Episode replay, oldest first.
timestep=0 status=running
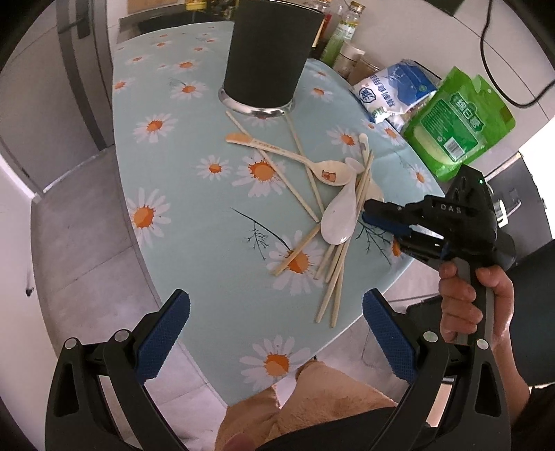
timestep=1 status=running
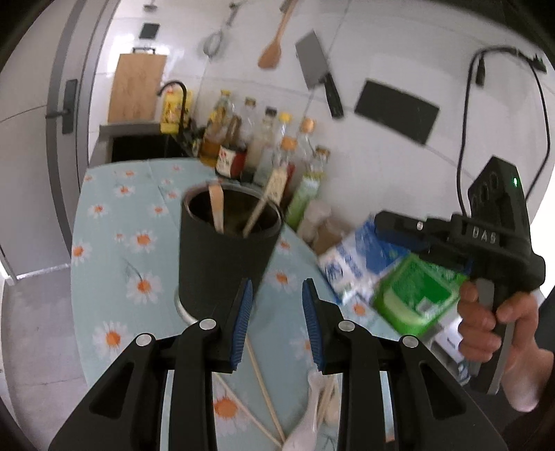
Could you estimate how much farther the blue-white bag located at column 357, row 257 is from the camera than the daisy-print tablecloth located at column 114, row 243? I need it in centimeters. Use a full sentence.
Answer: Measured from the camera, the blue-white bag located at column 357, row 257 sits behind the daisy-print tablecloth located at column 114, row 243 by 9.2 centimetres.
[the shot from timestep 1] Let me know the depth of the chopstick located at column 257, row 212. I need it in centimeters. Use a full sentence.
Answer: The estimated depth of the chopstick located at column 257, row 212 from the camera is 25.0 centimetres.
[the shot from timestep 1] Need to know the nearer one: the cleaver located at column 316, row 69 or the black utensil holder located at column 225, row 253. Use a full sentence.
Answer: For the cleaver located at column 316, row 69 versus the black utensil holder located at column 225, row 253, closer to the camera is the black utensil holder.
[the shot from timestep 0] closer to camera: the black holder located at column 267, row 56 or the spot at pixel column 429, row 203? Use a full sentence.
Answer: Of the black holder located at column 267, row 56 and the spot at pixel column 429, row 203, the camera is closer to the spot at pixel column 429, row 203.
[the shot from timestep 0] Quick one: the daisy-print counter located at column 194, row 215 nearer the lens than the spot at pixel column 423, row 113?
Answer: yes
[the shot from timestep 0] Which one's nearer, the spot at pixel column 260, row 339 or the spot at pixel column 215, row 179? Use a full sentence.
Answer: Checking the spot at pixel column 260, row 339 against the spot at pixel column 215, row 179, the one with less depth is the spot at pixel column 260, row 339.
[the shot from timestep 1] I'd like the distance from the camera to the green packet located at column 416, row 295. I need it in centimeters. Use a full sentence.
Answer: From where the picture was taken, the green packet located at column 416, row 295 is about 32.4 centimetres away.
